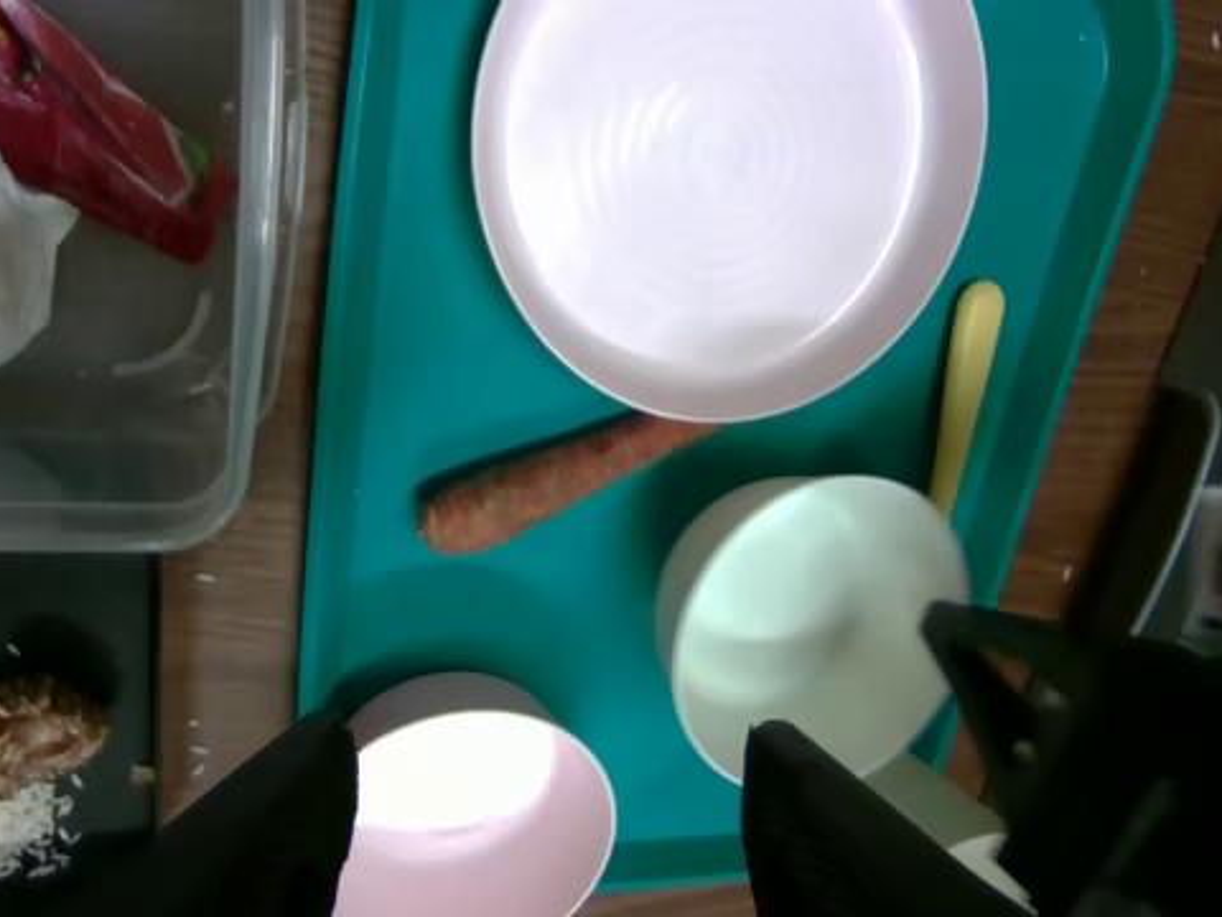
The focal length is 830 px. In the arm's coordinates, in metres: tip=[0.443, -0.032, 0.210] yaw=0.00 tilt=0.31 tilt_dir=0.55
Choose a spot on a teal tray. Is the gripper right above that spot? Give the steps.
Teal tray: pixel (444, 390)
Going straight down, the gripper lands at: (392, 383)
Error right in the picture ≈ 0.018 m
Error up in the picture ≈ -0.004 m
Picture right, in the arm's axes = (cos(yaw), sin(yaw)) = (cos(0.00), sin(0.00)) = (1.000, 0.000)
Picture up, in the arm's axes = (-sin(yaw), cos(yaw)) = (0.000, 1.000)
Move = error right × picture right + error up × picture up = 0.018 × (1.000, 0.000) + (-0.004) × (0.000, 1.000) = (0.018, -0.004) m
Target = tip + move = (0.443, -0.032) + (0.018, -0.004) = (0.461, -0.036) m
Distance to move = √(0.018² + (-0.004)²) = 0.018 m
Lined up (within 0.02 m)? 0.018 < 0.02, so yes
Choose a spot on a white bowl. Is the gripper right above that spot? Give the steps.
White bowl: pixel (813, 564)
Going straight down, the gripper lands at: (392, 383)
Error right in the picture ≈ 0.155 m
Error up in the picture ≈ -0.072 m
Picture right, in the arm's axes = (cos(yaw), sin(yaw)) = (cos(0.00), sin(0.00)) = (1.000, 0.000)
Picture up, in the arm's axes = (-sin(yaw), cos(yaw)) = (0.000, 1.000)
Move = error right × picture right + error up × picture up = 0.155 × (1.000, 0.000) + (-0.072) × (0.000, 1.000) = (0.155, -0.072) m
Target = tip + move = (0.443, -0.032) + (0.155, -0.072) = (0.598, -0.104) m
Distance to move = √(0.155² + (-0.072)²) = 0.171 m
Lined up (within 0.02 m)? 0.171 ≥ 0.02, so no
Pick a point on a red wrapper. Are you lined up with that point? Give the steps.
Red wrapper: pixel (87, 143)
Going straight down, the gripper lands at: (392, 383)
Error right in the picture ≈ -0.081 m
Error up in the picture ≈ 0.076 m
Picture right, in the arm's axes = (cos(yaw), sin(yaw)) = (cos(0.00), sin(0.00)) = (1.000, 0.000)
Picture up, in the arm's axes = (-sin(yaw), cos(yaw)) = (0.000, 1.000)
Move = error right × picture right + error up × picture up = -0.081 × (1.000, 0.000) + 0.076 × (0.000, 1.000) = (-0.081, 0.076) m
Target = tip + move = (0.443, -0.032) + (-0.081, 0.076) = (0.362, 0.044) m
Distance to move = √((-0.081)² + 0.076²) = 0.111 m
Lined up (within 0.02 m)? 0.111 ≥ 0.02, so no
